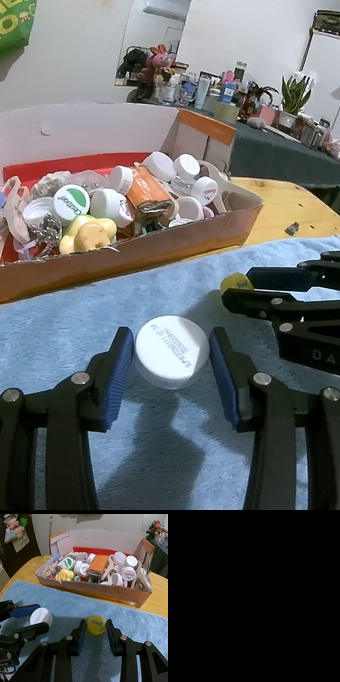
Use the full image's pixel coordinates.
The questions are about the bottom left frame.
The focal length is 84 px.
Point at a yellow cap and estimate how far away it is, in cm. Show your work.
Position in the image: (96, 624)
Opposite edges: (96, 615), (96, 635)
Size in the image = 635 - 615 = 20 px
Physical size ≈ 2.9 cm
Distance from the camera = focal length * physical size / size in the image = 84 * 2.9 / 20 = 12.2 cm
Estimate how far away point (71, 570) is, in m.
0.185
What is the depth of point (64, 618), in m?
0.150
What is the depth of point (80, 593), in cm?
18.2
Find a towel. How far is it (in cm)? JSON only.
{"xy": [150, 629], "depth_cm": 13.2}
